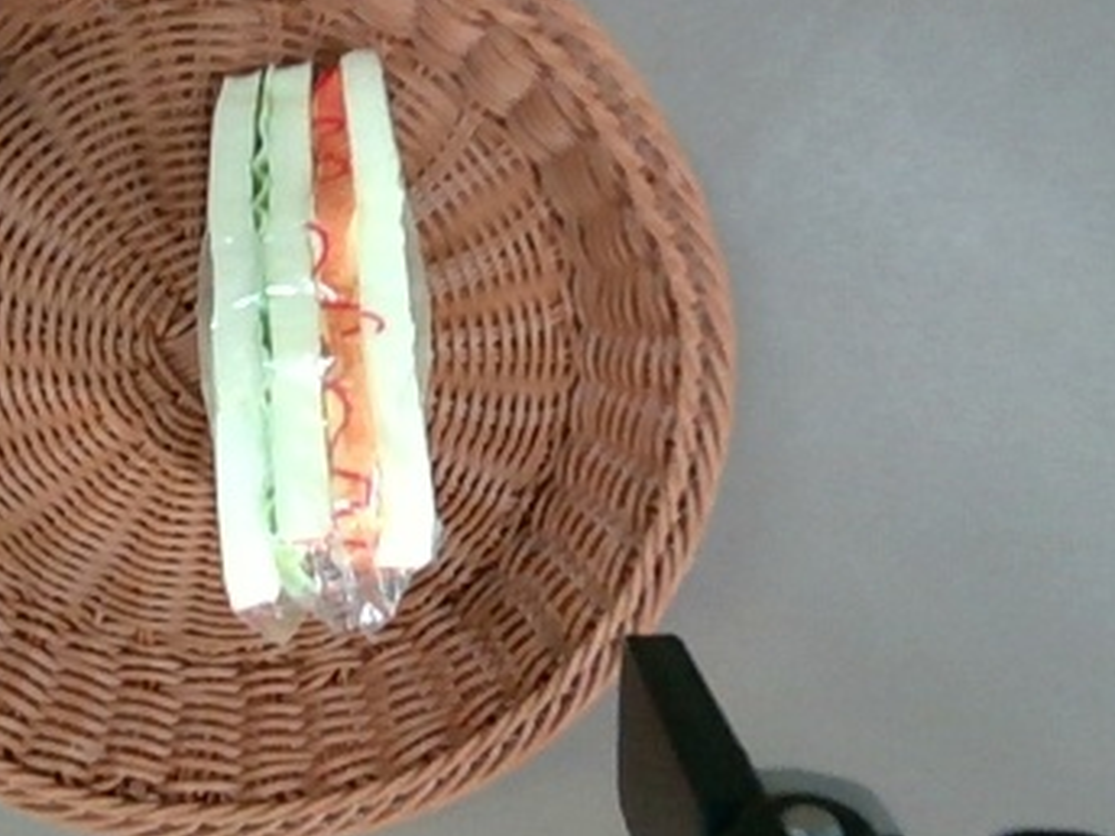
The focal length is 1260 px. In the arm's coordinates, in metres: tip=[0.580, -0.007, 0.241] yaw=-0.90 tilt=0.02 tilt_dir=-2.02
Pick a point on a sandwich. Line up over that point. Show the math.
Sandwich: at (316, 351)
Going straight down, the gripper lands at: (370, 311)
Error right in the picture ≈ -0.014 m
Error up in the picture ≈ -0.008 m
Picture right, in the arm's axes = (cos(yaw), sin(yaw)) = (cos(-0.90), sin(-0.90)) = (0.622, -0.783)
Picture up, in the arm's axes = (-sin(yaw), cos(yaw)) = (0.783, 0.622)
Move = error right × picture right + error up × picture up = -0.014 × (0.622, -0.783) + (-0.008) × (0.783, 0.622) = (-0.015, 0.006) m
Goal = tip + move = (0.580, -0.007) + (-0.015, 0.006) = (0.565, -0.001) m
Distance to move = √((-0.015)² + 0.006²) = 0.016 m
Lined up before the move (within 0.02 m)? 0.016 < 0.02, so yes
